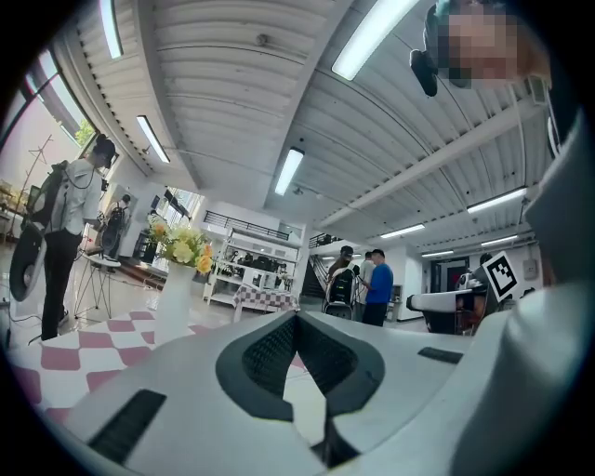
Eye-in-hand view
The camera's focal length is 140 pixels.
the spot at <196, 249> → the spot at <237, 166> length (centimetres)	301.1
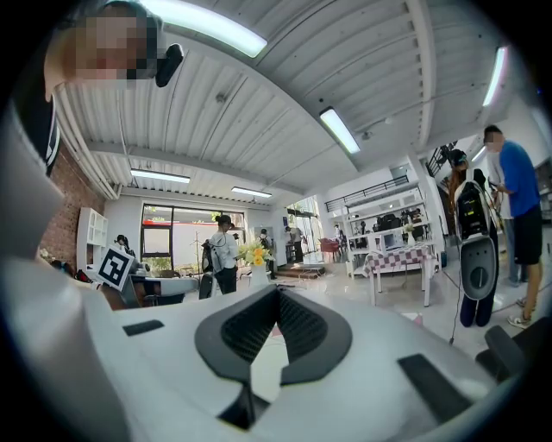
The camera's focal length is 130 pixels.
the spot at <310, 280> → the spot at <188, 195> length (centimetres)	462.9
